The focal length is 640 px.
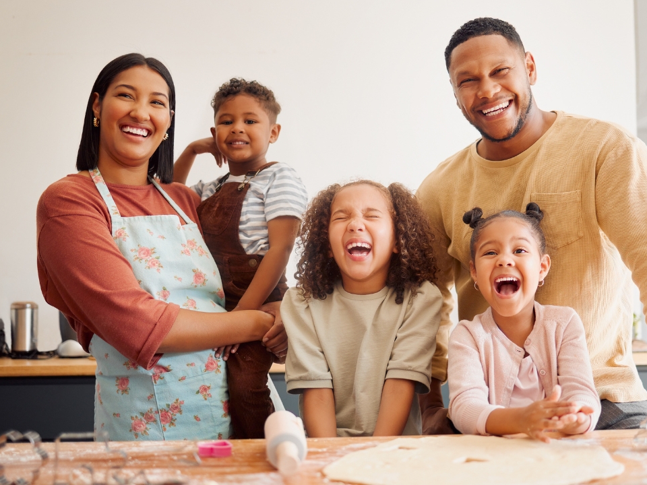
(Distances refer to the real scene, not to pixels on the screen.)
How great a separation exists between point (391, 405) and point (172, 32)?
2.25m

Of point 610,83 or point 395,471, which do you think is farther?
point 610,83

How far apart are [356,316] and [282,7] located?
2.01 meters

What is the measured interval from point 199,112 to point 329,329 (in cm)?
180

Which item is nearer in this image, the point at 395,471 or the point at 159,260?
the point at 395,471

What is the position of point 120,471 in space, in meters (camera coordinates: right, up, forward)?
(-0.26, -0.29, 0.84)

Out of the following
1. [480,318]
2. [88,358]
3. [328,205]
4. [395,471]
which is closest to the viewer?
[395,471]

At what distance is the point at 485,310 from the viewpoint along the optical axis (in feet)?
4.49

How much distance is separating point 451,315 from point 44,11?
87.3 inches

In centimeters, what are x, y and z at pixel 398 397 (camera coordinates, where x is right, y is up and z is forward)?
(14, -30, 122)

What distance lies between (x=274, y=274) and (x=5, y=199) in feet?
6.13

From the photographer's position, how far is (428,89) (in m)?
2.88

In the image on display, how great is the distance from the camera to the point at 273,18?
9.53 ft

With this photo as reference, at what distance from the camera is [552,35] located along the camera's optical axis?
9.45 ft

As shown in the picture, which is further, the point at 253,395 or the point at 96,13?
the point at 96,13

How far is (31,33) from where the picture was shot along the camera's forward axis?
2890 mm

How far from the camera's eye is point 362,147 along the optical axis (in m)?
2.86

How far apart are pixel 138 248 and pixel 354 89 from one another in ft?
5.94

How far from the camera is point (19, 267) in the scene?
2839 mm

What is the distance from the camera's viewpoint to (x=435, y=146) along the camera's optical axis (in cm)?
286

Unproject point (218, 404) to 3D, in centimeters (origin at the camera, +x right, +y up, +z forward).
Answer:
(-21, -32, 130)

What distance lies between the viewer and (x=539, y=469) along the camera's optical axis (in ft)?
2.63

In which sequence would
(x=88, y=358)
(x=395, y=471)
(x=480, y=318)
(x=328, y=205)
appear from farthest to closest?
(x=88, y=358)
(x=328, y=205)
(x=480, y=318)
(x=395, y=471)
